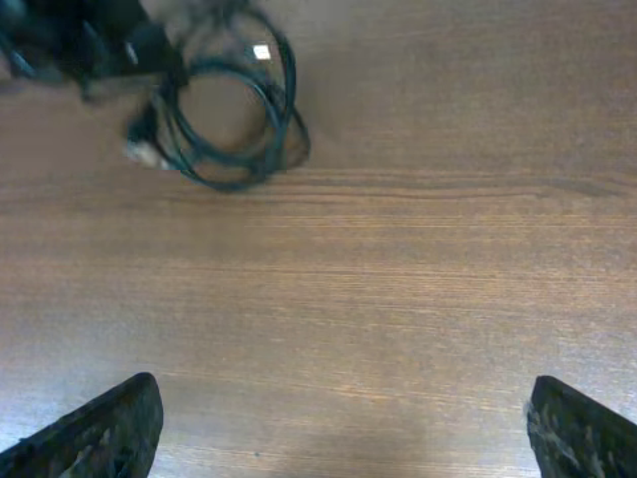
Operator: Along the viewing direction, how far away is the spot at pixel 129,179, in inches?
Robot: 19.3 in.
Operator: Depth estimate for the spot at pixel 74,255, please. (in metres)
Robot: 0.486 m.
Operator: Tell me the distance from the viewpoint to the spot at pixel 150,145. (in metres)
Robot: 0.412 m.
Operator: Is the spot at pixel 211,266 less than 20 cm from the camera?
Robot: No.
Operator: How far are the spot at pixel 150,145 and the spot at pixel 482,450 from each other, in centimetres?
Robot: 39.4 cm.
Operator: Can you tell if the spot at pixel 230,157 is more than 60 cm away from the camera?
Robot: No.
